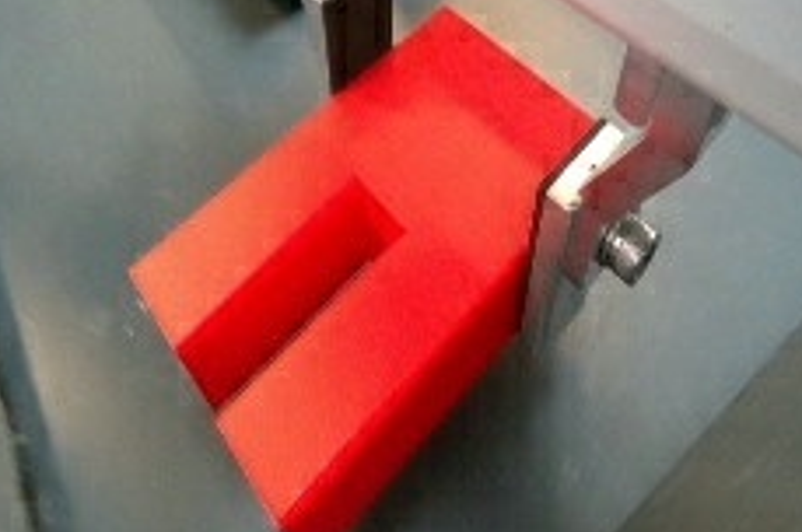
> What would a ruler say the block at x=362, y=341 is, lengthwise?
~0.106 m.
